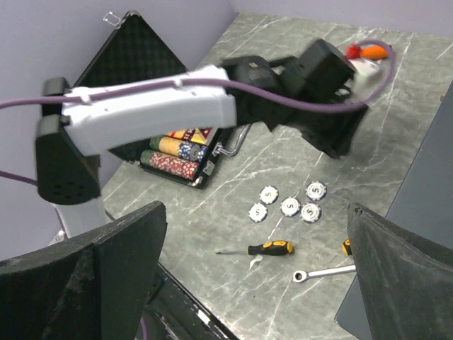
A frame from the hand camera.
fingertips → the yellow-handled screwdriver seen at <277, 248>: 407 mm
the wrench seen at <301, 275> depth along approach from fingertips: 116 mm
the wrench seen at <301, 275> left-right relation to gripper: right
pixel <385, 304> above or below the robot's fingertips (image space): below
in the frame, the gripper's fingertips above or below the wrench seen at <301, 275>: above
